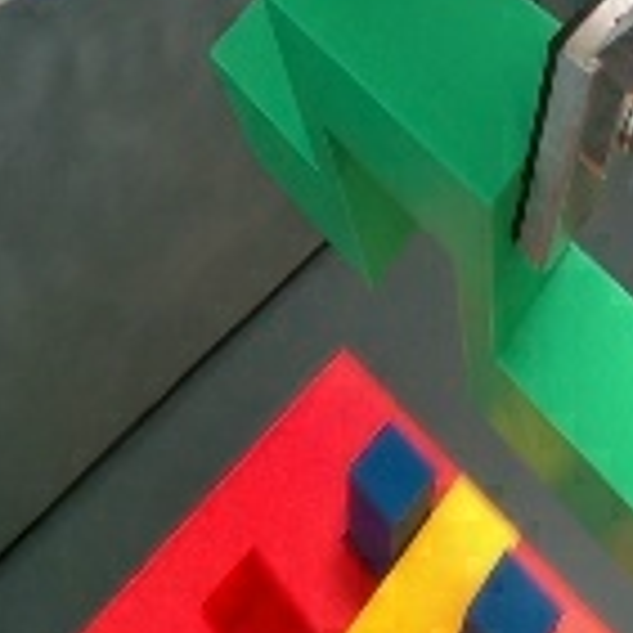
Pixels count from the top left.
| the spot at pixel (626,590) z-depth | 40.5 centimeters. |
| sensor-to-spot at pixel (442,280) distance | 52.1 centimeters. |
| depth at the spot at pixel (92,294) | 45.0 centimeters. |
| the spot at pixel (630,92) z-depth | 10.4 centimeters. |
